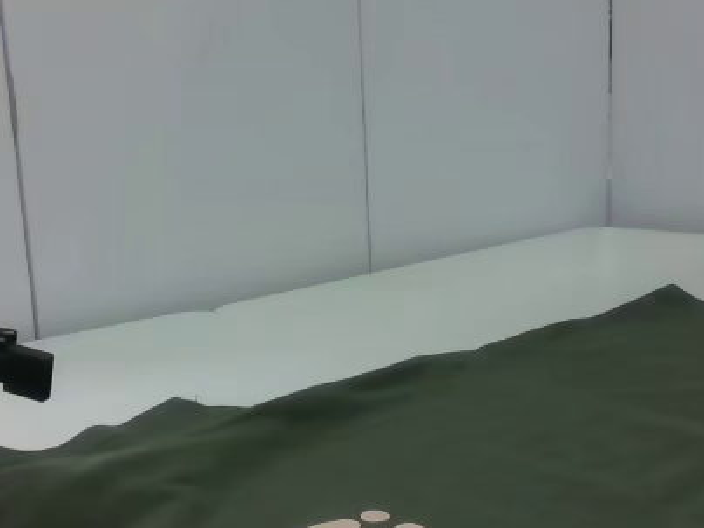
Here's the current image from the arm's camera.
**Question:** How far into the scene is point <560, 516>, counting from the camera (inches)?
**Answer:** Close to 18.9in.

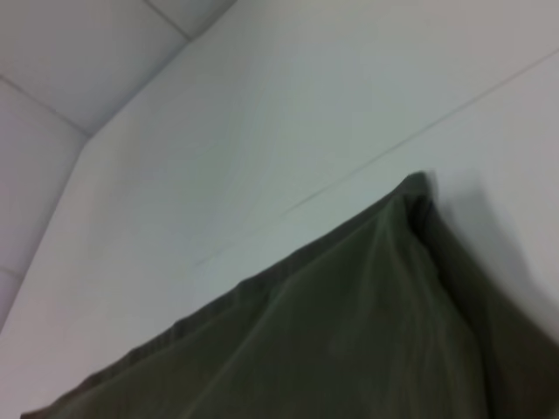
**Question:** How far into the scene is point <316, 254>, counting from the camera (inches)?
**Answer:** Close to 14.9in.

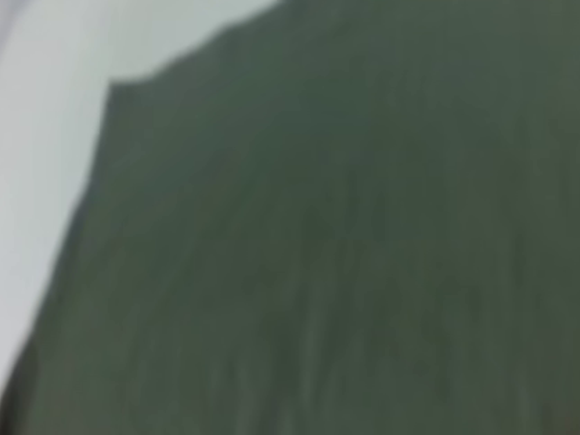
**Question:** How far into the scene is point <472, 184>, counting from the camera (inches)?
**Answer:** Close to 15.3in.

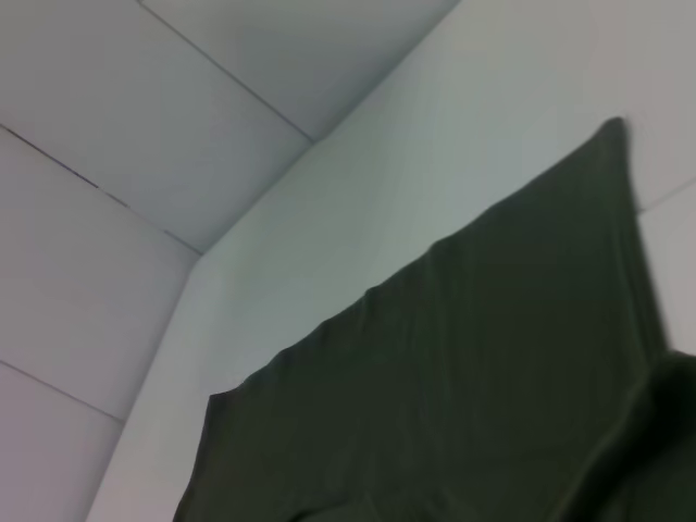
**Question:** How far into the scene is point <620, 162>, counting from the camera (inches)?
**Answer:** Close to 16.4in.

